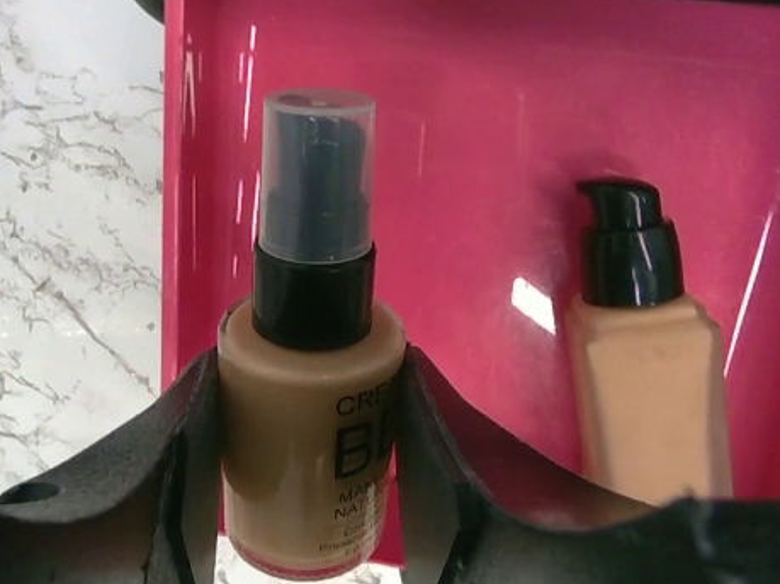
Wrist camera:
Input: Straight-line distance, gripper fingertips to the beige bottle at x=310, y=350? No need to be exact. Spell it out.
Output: Three centimetres.
